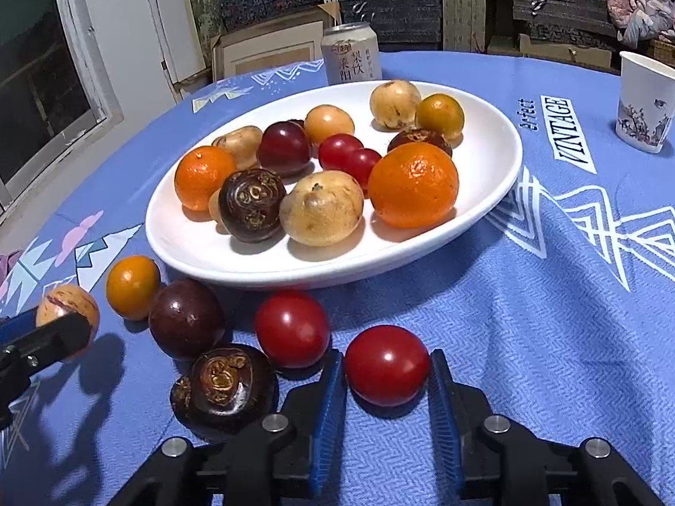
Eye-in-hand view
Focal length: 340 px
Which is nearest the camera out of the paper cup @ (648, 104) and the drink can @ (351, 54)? paper cup
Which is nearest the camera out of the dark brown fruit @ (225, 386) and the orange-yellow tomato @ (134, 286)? dark brown fruit
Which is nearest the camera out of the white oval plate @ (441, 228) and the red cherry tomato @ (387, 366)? red cherry tomato
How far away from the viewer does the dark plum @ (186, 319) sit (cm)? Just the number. 12.7
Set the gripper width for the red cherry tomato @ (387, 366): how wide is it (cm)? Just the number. 3.1
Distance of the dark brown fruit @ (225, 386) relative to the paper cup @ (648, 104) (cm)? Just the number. 36.1
